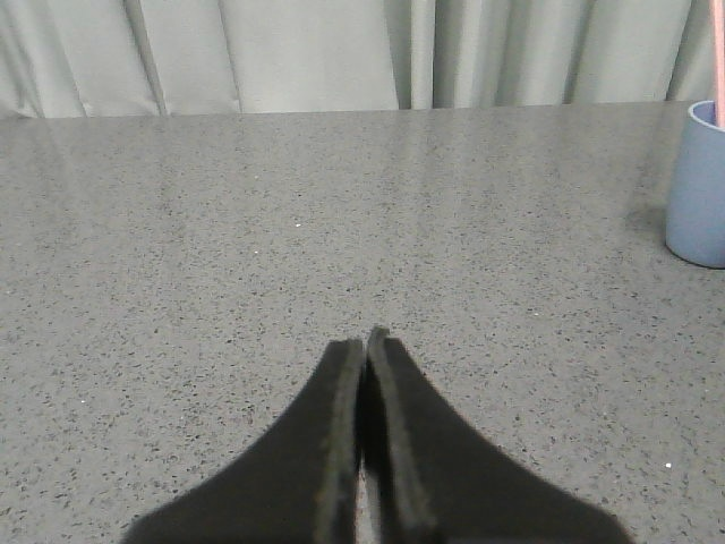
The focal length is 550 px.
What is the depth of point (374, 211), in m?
0.480
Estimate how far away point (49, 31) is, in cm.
60.9
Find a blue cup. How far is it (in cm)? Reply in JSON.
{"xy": [696, 209], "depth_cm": 39.1}
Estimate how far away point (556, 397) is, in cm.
30.6
